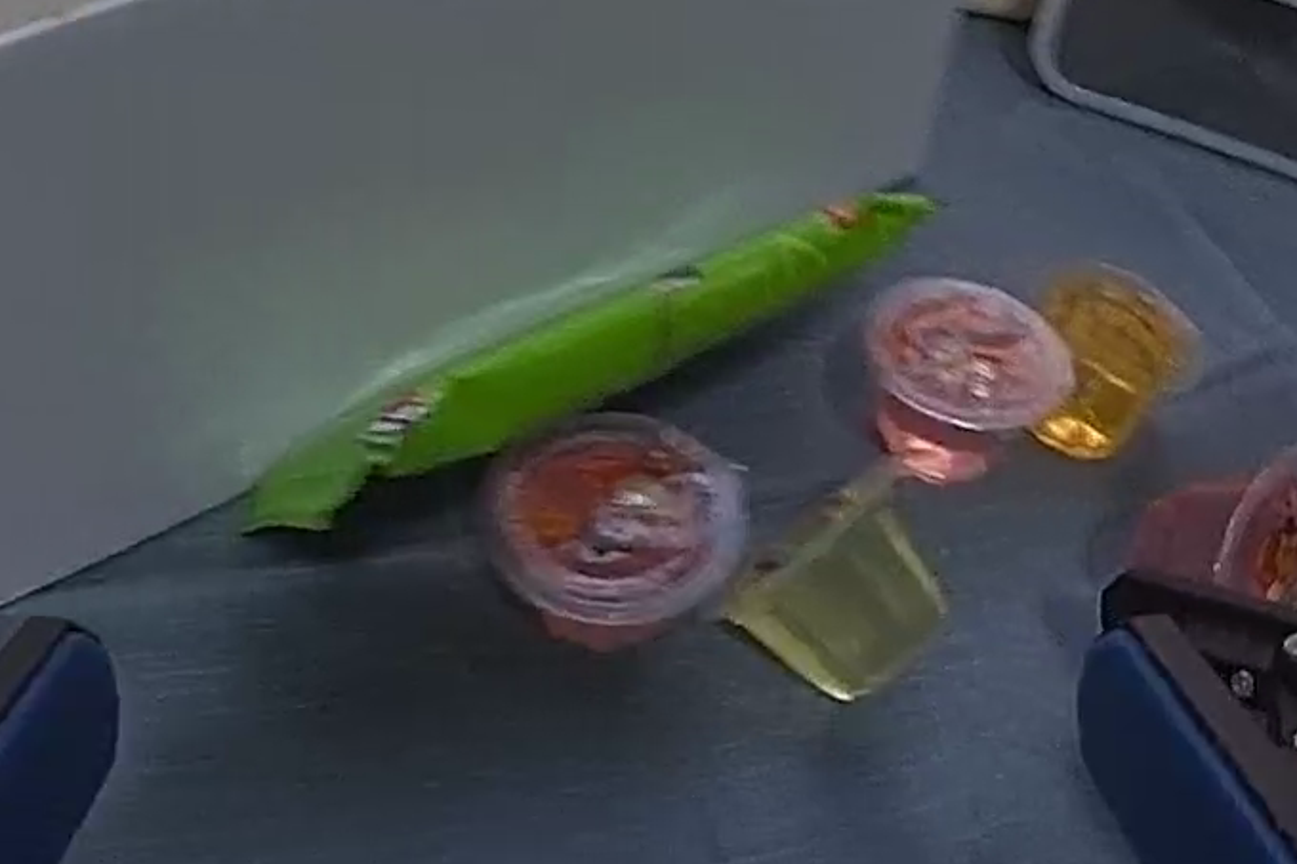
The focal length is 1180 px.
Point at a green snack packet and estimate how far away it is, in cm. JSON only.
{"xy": [599, 349], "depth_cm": 20.1}
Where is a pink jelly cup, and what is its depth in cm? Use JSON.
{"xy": [620, 521], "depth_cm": 20.9}
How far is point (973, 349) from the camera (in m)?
0.25
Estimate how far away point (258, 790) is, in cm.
19.2
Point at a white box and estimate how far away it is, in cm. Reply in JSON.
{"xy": [323, 21], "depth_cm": 18.4}
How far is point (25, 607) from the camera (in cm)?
21.4
